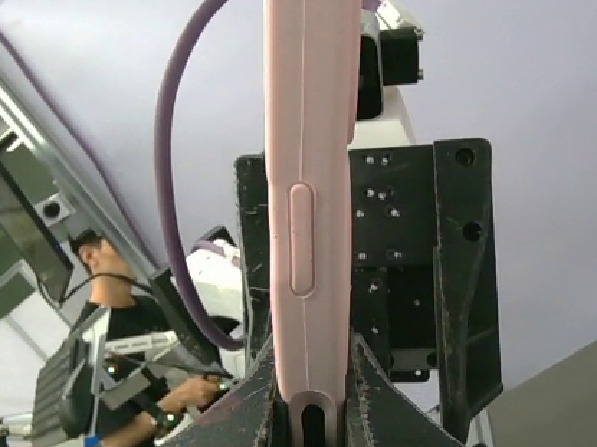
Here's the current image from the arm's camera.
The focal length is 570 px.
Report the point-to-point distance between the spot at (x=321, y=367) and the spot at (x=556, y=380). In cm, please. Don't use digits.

sixty-nine centimetres

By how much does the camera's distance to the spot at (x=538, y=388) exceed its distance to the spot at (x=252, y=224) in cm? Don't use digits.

forty-seven centimetres

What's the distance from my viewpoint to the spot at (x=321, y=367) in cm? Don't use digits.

ten centimetres

